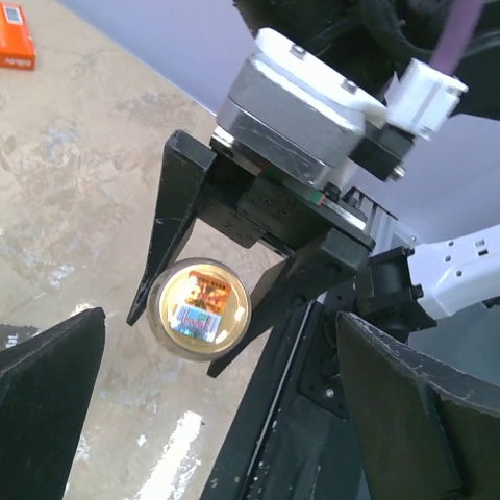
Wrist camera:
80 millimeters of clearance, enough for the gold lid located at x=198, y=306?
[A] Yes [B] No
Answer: A
